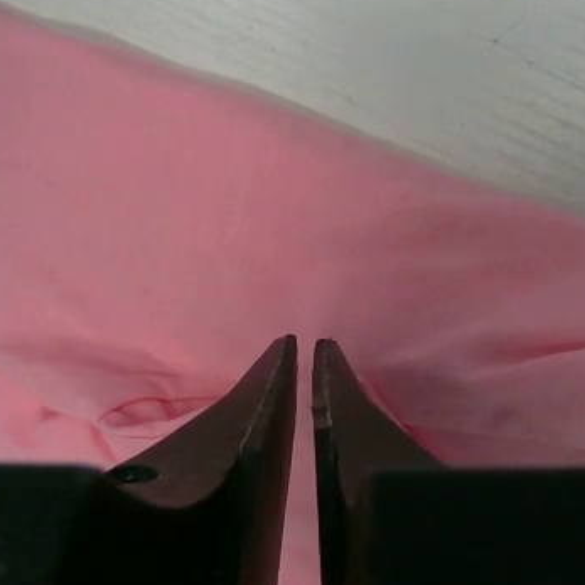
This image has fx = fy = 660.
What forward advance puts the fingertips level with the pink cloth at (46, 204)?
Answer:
7.6 cm
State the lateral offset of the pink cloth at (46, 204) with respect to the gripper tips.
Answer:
9.0 cm to the left
